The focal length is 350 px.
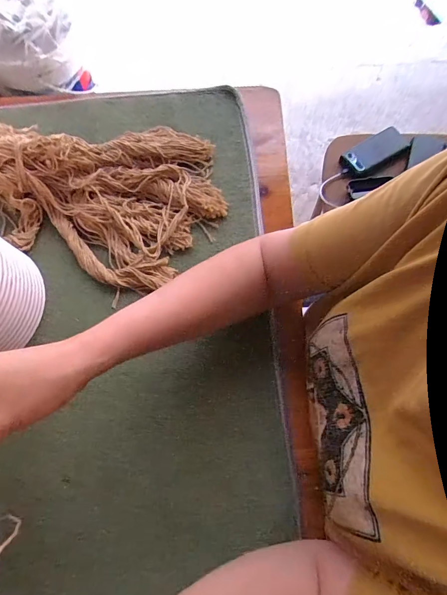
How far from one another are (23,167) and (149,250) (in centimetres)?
18.5

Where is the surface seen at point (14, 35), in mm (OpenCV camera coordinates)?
(-558, -701, 943)

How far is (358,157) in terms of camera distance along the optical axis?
0.822 meters

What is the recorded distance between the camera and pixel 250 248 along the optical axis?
372mm

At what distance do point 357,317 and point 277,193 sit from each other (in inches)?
10.11

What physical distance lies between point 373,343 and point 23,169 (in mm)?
441

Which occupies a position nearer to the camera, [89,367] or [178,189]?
[89,367]

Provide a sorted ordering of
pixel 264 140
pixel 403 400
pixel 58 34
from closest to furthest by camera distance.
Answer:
1. pixel 403 400
2. pixel 264 140
3. pixel 58 34

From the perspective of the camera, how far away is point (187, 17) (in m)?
0.890

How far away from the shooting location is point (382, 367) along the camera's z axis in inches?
10.45

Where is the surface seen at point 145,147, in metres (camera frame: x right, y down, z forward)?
(-0.101, -0.195, 0.459)

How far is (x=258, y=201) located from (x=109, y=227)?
0.200 m

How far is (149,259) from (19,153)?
0.665ft

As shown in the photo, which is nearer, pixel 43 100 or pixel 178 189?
pixel 178 189

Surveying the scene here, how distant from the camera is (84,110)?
494 mm

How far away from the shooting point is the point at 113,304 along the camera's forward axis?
1.419ft

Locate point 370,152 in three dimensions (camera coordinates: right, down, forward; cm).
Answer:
(34.2, -33.7, 82.2)

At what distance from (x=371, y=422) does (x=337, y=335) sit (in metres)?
0.073

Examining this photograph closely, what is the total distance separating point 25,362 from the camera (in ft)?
0.792

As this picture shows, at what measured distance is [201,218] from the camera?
46.1 cm

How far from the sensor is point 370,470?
262mm

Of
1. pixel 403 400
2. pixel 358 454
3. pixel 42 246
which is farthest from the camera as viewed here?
pixel 42 246

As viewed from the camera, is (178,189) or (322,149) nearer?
(178,189)
